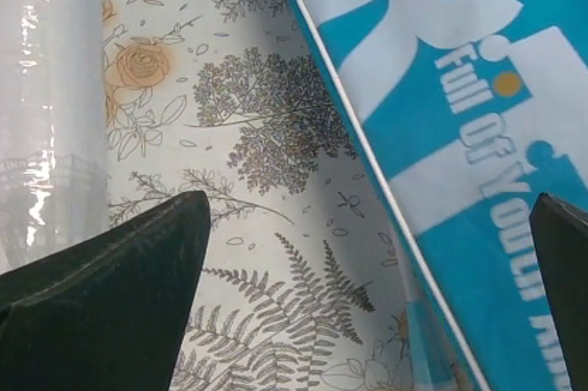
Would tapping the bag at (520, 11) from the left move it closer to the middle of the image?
no
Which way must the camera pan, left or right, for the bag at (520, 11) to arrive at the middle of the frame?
right
